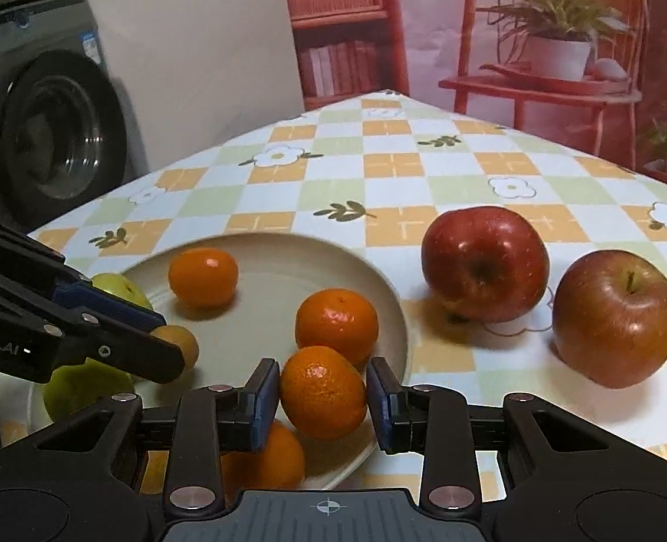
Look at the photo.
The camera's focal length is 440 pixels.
Please tell me the depth of the surface at (354, 304) as seen from the camera.
7.9 inches
Need to know if the surface at (540, 453) is further from the camera than the surface at (296, 225). Yes or no?
no
Quick one: depth of the surface at (26, 264)?
6.6 inches
